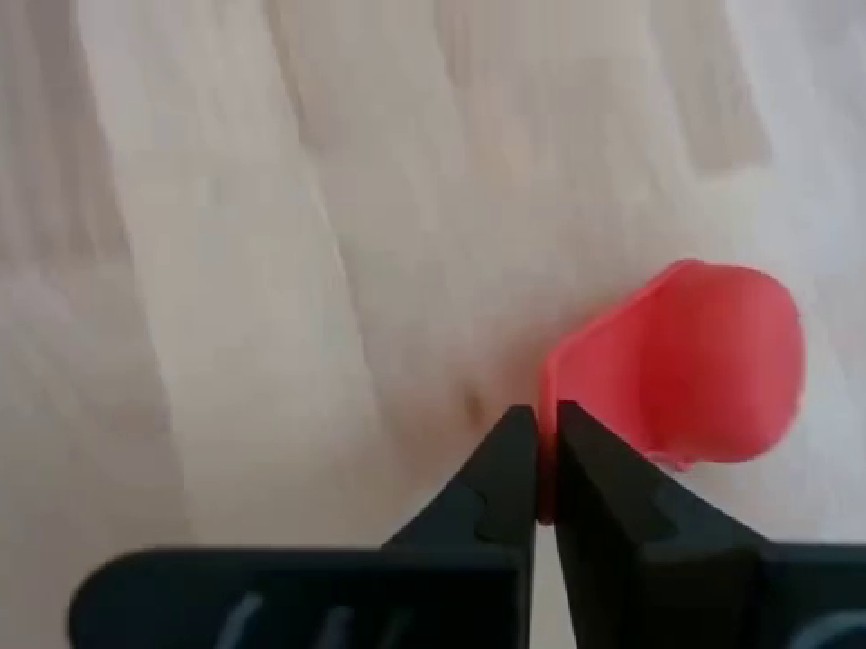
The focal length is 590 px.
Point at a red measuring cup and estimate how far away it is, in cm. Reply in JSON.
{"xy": [700, 368], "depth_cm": 14.1}
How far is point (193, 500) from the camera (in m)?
0.126
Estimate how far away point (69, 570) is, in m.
0.114
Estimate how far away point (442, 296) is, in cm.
16.1
